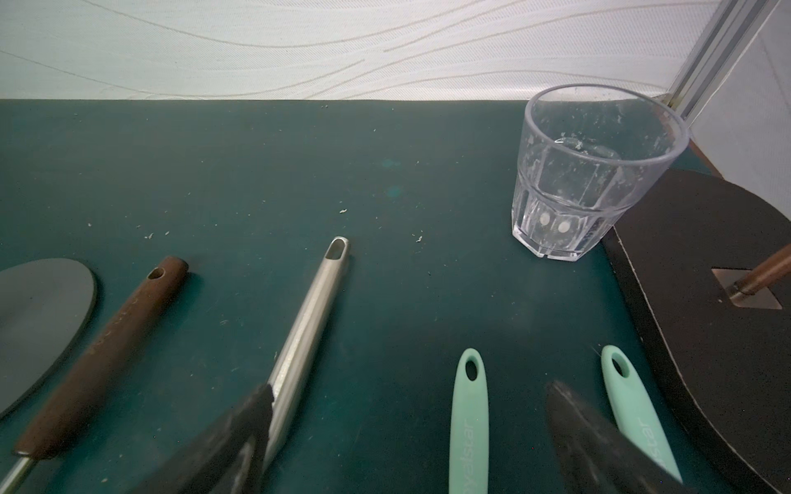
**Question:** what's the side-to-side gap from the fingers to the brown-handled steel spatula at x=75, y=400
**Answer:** Left by 7.5 inches

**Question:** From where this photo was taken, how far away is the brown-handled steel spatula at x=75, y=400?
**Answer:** 6.3 inches

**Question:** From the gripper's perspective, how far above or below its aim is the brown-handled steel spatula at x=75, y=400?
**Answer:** Down by 2.4 inches

